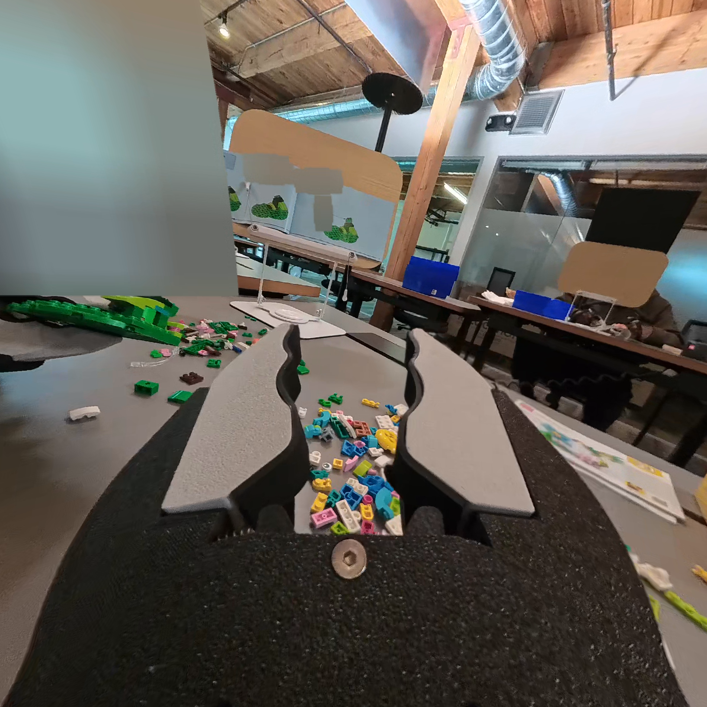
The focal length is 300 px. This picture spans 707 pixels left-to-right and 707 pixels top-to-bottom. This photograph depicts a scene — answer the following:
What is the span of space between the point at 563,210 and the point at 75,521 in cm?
442.8

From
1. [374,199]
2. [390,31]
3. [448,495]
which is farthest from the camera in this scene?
[390,31]

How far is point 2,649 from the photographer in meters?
0.111

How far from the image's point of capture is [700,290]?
266.1cm

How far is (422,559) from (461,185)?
4907 mm

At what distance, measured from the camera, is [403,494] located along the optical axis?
0.250 ft

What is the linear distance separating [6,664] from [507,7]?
341.0cm

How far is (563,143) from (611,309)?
9.419 ft

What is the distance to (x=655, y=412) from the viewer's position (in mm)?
2045

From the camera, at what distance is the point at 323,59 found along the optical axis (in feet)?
14.483

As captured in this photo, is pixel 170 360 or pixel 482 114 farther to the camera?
pixel 482 114

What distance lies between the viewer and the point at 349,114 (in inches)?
159.49

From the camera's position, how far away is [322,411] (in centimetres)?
32.0

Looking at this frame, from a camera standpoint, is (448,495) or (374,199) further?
(374,199)

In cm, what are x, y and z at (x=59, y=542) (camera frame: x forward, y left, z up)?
(14.8, 14.6, -9.4)

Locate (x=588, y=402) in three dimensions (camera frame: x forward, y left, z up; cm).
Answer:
(175.0, -136.8, -28.8)

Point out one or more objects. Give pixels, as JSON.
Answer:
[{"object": "clear stand", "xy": [291, 243]}]

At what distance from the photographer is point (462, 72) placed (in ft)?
8.448
